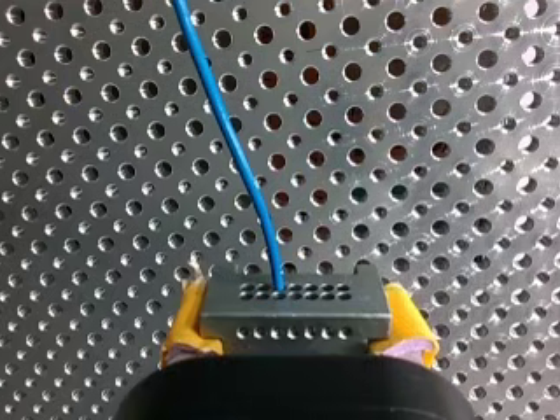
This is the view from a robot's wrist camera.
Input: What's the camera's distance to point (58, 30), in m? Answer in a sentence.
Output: From the viewpoint of this photo, point (58, 30) is 0.260 metres away.
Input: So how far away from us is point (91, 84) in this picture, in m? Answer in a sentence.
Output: From the lens, point (91, 84) is about 0.267 metres away.
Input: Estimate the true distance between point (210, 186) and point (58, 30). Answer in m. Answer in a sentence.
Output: The estimated distance from point (58, 30) to point (210, 186) is 0.104 metres.
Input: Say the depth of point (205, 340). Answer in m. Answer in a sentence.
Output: From where the picture was taken, point (205, 340) is about 0.112 metres away.
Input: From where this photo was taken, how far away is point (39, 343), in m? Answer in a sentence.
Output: Relative to the camera, point (39, 343) sits at a depth of 0.322 metres.
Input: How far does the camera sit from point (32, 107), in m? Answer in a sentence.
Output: From the viewpoint of this photo, point (32, 107) is 0.274 metres away.
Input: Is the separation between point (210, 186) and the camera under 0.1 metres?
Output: no
